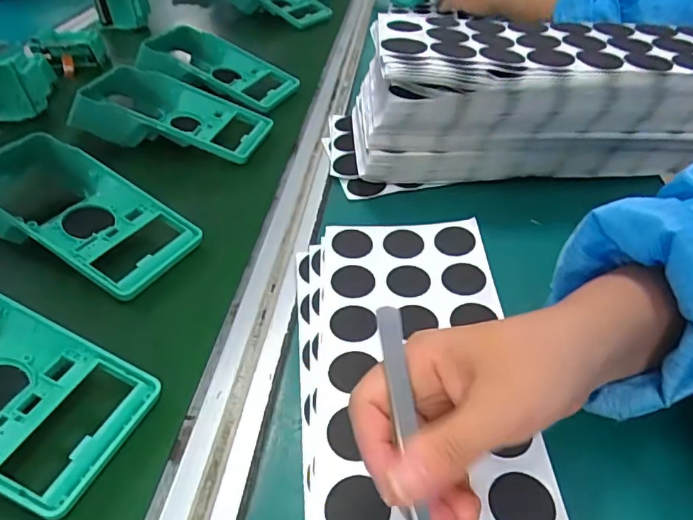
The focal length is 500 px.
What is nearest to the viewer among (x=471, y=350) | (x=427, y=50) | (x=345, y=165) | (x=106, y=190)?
(x=471, y=350)

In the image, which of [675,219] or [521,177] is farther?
[521,177]

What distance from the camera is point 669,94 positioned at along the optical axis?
1.216 feet

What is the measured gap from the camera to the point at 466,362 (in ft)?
0.66

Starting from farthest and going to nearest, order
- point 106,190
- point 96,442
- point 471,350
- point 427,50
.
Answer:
1. point 106,190
2. point 427,50
3. point 96,442
4. point 471,350

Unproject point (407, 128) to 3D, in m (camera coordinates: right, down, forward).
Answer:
(0.048, -0.102, 0.386)

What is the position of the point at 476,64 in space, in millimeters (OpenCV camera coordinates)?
(96, -144, 365)

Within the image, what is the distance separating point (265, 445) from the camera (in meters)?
0.26

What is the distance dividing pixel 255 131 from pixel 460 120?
0.735ft

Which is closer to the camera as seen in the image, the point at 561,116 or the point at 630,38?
the point at 561,116

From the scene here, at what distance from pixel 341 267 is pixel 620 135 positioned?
0.828 feet

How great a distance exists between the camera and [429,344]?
0.692 ft

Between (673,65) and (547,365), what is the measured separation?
302 mm

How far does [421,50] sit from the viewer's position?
0.37 m

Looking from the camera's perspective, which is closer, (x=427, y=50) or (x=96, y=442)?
(x=96, y=442)

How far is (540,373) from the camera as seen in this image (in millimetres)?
199

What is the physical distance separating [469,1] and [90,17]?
59.4 centimetres

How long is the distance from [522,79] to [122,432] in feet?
1.13

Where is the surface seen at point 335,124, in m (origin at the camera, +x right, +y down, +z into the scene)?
(-0.011, -0.139, 0.514)

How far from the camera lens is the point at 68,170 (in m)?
0.43

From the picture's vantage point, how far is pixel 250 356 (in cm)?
30.4

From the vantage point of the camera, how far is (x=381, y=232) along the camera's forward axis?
0.38 m

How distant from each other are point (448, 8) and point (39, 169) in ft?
2.14
